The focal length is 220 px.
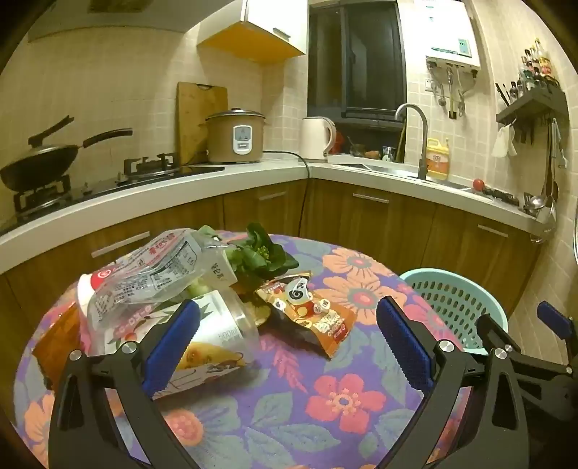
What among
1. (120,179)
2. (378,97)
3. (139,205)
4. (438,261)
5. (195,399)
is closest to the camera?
(195,399)

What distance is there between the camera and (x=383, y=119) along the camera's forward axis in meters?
1.154

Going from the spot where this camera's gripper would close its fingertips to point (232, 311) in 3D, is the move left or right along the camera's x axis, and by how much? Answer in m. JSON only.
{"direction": "left", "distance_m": 0.041}

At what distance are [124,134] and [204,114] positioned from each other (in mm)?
564

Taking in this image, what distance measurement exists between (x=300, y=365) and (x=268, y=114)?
1.428 metres

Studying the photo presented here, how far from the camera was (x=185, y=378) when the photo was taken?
0.128m

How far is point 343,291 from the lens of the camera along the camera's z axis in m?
0.287

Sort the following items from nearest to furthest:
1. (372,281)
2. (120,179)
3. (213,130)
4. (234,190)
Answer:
(372,281) < (120,179) < (234,190) < (213,130)

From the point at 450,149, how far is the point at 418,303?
116.6 centimetres

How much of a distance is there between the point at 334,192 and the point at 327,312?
705mm

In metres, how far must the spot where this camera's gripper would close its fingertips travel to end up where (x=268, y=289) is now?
0.095

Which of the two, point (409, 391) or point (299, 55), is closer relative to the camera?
point (409, 391)

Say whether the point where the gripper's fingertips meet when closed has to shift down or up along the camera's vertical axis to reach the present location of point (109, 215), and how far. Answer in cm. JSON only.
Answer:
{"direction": "up", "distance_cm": 8.0}

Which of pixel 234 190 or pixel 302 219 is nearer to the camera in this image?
pixel 234 190

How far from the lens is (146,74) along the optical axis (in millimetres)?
638

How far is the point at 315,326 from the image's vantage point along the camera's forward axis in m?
0.198

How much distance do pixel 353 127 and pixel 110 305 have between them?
4.967 ft

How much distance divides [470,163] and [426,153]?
1.059ft

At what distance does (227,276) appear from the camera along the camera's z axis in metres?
0.231

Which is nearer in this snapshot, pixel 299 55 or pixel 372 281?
pixel 372 281

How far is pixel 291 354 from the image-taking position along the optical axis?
0.194 meters

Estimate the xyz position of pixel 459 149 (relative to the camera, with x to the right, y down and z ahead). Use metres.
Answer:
(0.960, -0.508, 0.903)

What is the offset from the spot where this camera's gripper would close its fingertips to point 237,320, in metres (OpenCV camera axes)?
(-0.037, 0.024, 0.019)

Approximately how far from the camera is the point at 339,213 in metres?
0.882

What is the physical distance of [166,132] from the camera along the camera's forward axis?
2.802 feet

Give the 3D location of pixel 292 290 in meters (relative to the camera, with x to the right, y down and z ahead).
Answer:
(0.004, 0.055, 0.233)

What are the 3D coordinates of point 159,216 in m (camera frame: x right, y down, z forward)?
(-0.283, -0.050, 0.425)
